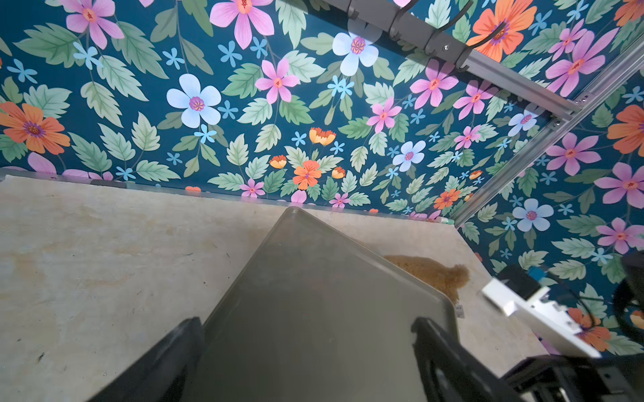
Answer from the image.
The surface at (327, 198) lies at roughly 0.635 m from the camera.
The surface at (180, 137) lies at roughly 0.440 m from the camera.
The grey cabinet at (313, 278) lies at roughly 0.203 m from the camera.
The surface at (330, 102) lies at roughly 0.457 m from the camera.
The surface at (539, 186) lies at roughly 0.623 m from the camera.
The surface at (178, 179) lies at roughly 0.497 m from the camera.
